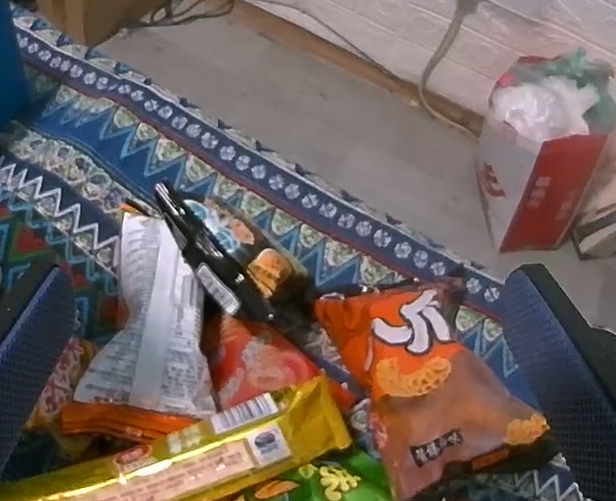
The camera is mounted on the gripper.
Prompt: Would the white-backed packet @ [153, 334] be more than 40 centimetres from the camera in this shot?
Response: no

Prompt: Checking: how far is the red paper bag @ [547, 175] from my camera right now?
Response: 70.0 centimetres

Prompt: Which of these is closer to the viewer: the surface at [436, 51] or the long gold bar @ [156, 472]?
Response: the long gold bar @ [156, 472]

